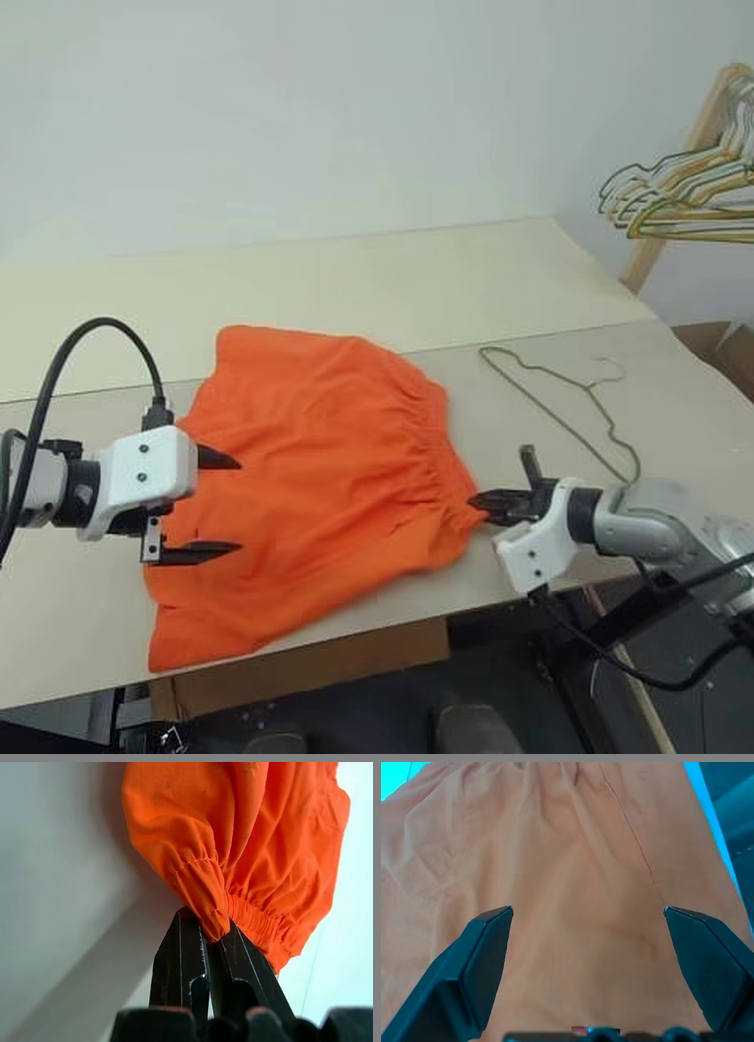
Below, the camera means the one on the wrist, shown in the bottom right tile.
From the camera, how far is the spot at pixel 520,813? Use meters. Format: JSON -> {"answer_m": 0.209}
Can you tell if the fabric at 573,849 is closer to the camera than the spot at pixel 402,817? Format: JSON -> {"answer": true}
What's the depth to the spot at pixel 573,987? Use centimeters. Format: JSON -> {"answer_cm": 16.2}
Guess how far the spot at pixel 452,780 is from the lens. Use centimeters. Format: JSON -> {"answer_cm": 23.1}
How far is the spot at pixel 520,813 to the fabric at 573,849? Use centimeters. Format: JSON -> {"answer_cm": 6.2}
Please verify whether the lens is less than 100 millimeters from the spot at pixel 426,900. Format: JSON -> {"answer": false}
